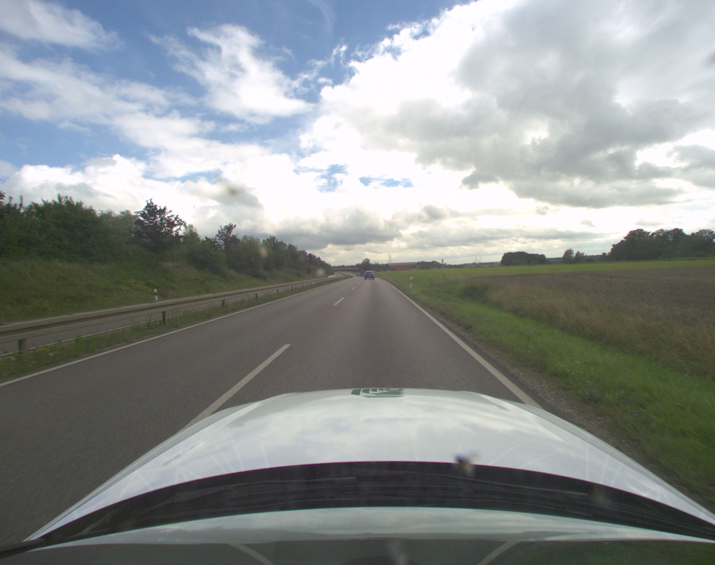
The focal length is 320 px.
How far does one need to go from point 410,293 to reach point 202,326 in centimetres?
1240

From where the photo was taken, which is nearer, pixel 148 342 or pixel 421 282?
pixel 148 342

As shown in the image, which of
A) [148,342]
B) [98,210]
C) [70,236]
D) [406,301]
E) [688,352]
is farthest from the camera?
[98,210]

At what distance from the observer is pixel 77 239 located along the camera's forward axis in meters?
33.0

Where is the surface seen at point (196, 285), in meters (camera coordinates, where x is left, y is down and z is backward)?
(18.78, 0.26, -38.64)

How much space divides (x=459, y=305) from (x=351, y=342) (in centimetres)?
667

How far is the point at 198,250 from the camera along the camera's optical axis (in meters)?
45.9

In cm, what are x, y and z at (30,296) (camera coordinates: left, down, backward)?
(1993, 80, -2069)

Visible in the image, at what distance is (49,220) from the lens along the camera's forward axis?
32.0 m

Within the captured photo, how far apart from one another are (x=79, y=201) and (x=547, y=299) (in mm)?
46074

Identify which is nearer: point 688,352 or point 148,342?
point 688,352

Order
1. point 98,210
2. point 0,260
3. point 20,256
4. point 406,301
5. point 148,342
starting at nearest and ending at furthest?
point 148,342 → point 406,301 → point 0,260 → point 20,256 → point 98,210

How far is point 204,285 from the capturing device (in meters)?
39.9

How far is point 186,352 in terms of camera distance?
6.53m

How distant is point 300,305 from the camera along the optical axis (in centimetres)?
1497

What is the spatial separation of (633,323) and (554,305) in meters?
3.04

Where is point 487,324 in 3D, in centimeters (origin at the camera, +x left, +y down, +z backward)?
(-342, 108, -825)

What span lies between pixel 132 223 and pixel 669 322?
52205mm

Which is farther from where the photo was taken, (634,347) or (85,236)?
(85,236)

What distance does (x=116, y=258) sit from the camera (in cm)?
3587

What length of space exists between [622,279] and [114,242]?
4648 centimetres

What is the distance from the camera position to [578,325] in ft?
27.4

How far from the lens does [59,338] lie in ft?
25.2
